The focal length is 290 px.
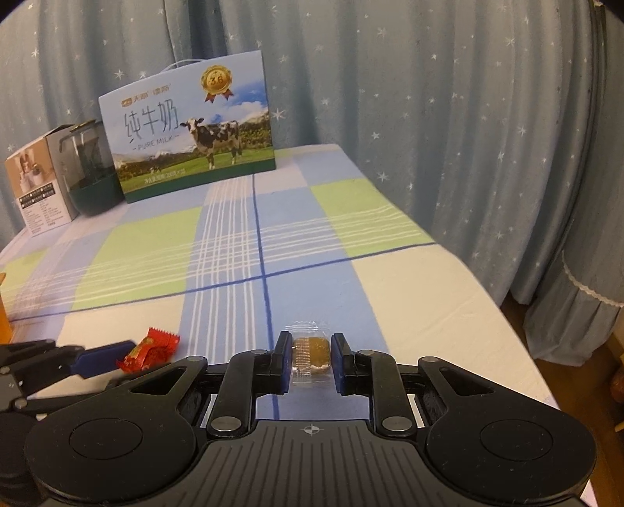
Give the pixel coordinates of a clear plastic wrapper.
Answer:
[311, 353]

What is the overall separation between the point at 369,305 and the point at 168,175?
0.395 metres

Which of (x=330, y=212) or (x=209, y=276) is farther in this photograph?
(x=330, y=212)

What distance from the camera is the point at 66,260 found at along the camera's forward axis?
12.25 inches

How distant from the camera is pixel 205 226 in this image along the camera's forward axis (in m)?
0.331

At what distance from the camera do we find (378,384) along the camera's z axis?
0.244 ft

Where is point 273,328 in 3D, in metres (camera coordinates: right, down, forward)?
(-0.027, 0.042, 0.206)

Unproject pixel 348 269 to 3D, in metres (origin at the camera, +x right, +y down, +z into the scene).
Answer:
(0.032, 0.000, 0.250)

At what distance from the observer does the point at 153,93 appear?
1.122 ft

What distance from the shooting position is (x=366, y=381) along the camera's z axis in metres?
0.091

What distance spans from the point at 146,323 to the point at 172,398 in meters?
0.185

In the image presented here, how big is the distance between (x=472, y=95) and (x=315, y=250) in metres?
0.760

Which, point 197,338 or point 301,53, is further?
point 301,53

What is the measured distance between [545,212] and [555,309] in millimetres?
377

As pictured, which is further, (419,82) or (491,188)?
(491,188)

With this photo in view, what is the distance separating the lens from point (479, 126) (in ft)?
2.287

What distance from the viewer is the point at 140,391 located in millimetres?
67

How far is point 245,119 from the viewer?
403 mm
